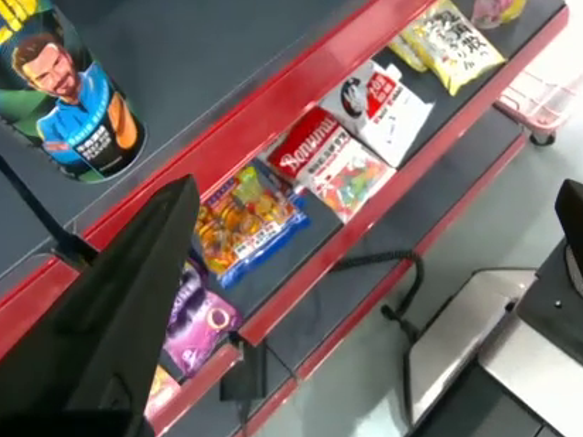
Relative to the camera, the spot at pixel 576,419 sits at a depth of 0.296 m.
Relative to the camera, the spot at pixel 440,111 sits at a depth of 0.775 m.
Relative to the camera, the spot at pixel 251,78 sits at a depth of 0.333 m.
Relative to the camera, the spot at pixel 51,215 sits at a depth of 0.319 m.
Relative to the camera, the spot at pixel 258,101 sits at a depth of 0.335 m.
Relative to the camera, the spot at pixel 556,333 sits at a depth of 0.339 m.
The range from the camera to the spot at pixel 136,41 is 0.366 m.
